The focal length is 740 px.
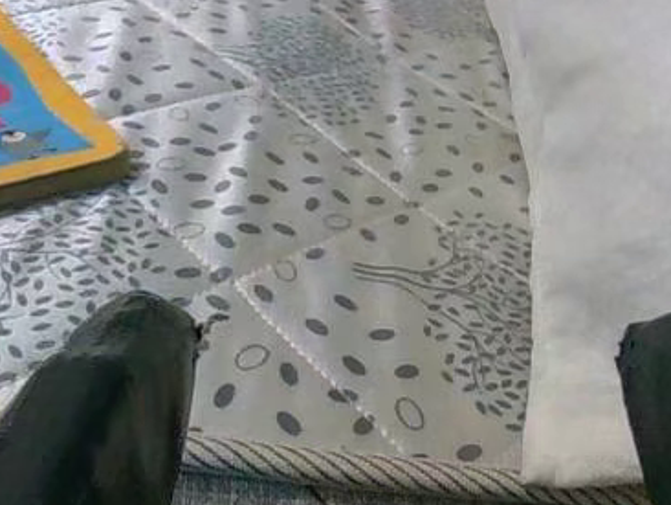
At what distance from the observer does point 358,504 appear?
0.204 meters

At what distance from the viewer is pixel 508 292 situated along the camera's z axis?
0.280 meters

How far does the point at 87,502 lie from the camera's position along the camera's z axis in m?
0.062

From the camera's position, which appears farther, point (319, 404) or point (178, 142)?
point (178, 142)

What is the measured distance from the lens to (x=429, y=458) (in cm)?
21.5

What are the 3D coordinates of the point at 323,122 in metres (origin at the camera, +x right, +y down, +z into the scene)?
(-0.005, -0.059, 0.348)

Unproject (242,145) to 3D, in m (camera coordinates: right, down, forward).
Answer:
(-0.038, -0.044, 0.320)

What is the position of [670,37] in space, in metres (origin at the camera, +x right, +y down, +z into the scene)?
(0.108, -0.068, 0.242)

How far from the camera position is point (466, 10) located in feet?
1.624

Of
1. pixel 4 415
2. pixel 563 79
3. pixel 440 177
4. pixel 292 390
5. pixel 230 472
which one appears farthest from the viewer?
pixel 440 177

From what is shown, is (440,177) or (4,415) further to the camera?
(440,177)

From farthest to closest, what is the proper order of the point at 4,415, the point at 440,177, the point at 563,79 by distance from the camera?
the point at 440,177 → the point at 563,79 → the point at 4,415

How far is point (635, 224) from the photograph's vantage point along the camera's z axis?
22.1cm

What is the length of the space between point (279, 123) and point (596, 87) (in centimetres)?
13.8

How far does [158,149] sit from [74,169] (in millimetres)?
41

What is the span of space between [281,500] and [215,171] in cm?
14.5

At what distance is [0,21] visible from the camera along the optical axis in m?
0.355

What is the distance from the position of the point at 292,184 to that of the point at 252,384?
0.107 m

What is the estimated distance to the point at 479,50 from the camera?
0.449m

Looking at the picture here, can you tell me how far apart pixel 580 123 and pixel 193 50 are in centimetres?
19.9

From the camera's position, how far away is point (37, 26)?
14.44 inches

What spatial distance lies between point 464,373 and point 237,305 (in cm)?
7.8

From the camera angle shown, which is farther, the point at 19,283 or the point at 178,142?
the point at 178,142
